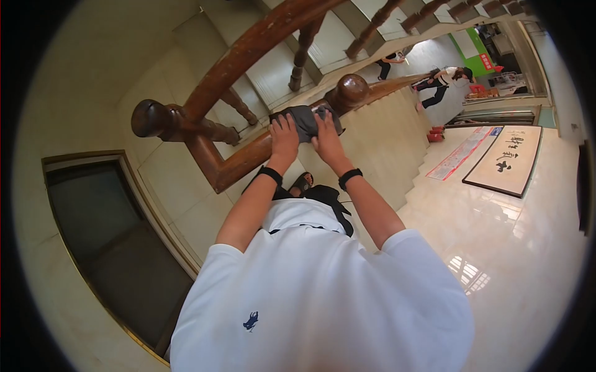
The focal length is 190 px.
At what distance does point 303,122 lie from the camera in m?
0.520

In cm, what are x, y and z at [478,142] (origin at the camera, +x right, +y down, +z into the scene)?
(218.0, -56.5, 153.1)

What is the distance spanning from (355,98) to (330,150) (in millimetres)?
159

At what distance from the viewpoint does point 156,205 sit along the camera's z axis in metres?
1.250

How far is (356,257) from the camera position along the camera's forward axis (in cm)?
32.7

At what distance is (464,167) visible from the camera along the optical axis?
1461 millimetres

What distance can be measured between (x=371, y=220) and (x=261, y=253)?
243 millimetres

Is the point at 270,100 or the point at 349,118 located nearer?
the point at 270,100

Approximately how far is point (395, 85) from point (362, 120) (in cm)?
71.5

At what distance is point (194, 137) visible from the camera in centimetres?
52.5

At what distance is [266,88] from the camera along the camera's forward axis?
924 mm

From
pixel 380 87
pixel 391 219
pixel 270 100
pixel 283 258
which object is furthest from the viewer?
pixel 270 100

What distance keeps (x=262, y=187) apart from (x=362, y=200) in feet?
0.760

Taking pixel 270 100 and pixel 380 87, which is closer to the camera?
pixel 380 87

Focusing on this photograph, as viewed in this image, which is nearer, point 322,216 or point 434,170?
point 322,216

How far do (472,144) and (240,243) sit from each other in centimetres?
267.7

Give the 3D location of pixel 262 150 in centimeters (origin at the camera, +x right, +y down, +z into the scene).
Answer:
(-11.4, -11.2, 55.2)

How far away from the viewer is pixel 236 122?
105.0 centimetres

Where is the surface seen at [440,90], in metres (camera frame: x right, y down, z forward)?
(2.138, -1.499, 2.047)

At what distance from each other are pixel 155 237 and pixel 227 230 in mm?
1459

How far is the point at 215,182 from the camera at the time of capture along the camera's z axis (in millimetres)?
566

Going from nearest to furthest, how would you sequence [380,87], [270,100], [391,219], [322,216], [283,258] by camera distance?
[283,258] < [391,219] < [322,216] < [380,87] < [270,100]

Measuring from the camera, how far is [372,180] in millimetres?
1557
